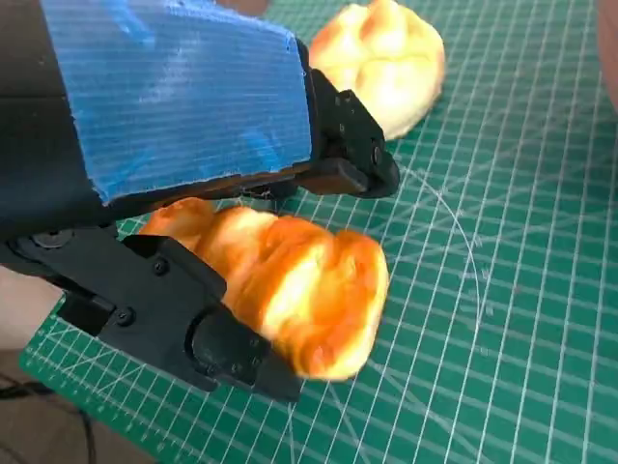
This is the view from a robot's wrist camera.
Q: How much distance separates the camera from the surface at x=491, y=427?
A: 5.2 inches from the camera.
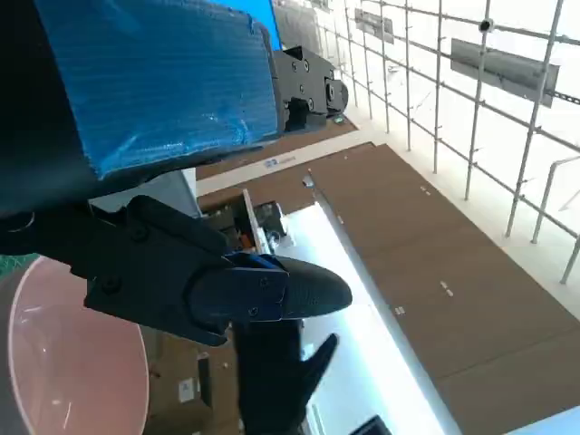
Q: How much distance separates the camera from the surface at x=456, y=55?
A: 109.4 inches from the camera.
